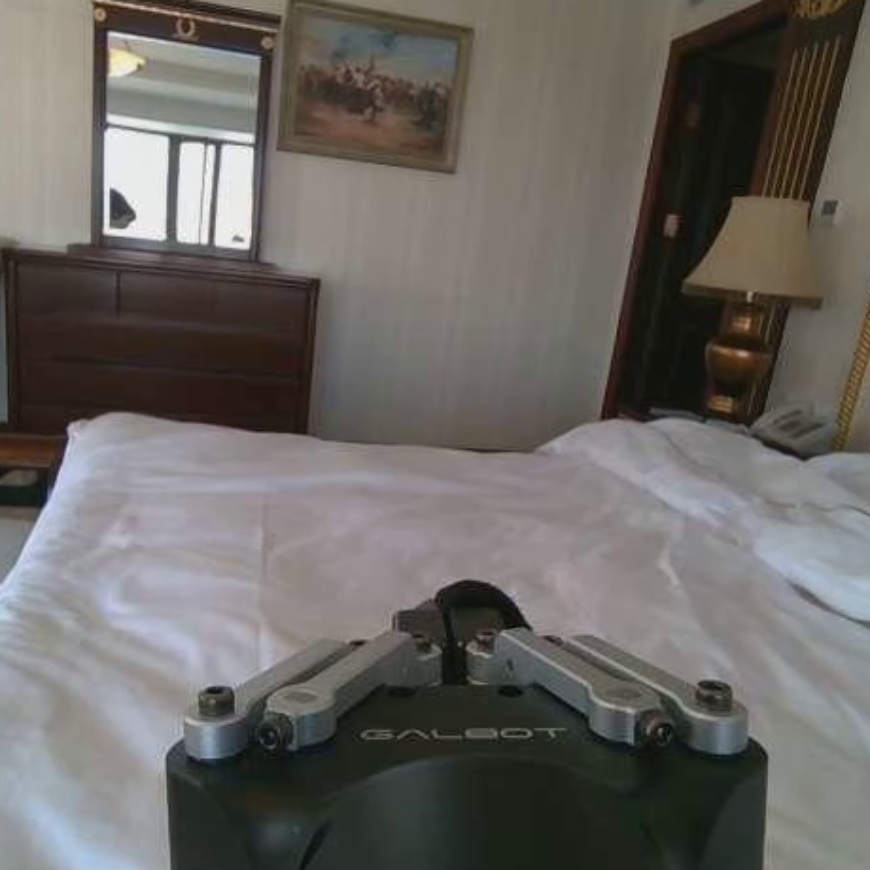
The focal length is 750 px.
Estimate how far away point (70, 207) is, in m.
3.122
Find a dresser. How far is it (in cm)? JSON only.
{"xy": [114, 331], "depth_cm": 284.3}
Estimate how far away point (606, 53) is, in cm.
338.4
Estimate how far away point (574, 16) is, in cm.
331.4
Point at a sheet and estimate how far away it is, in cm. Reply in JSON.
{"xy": [193, 553], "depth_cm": 95.3}
